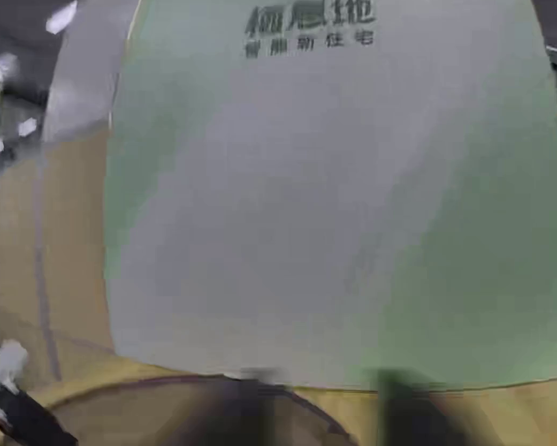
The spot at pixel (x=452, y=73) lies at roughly 51.3cm from the camera.
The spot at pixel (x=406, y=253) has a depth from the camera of 52.6cm.
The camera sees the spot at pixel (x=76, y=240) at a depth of 79.3cm.
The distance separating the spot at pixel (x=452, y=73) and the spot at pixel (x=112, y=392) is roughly 100.8cm.
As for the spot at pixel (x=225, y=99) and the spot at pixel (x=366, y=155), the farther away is the spot at pixel (x=225, y=99).
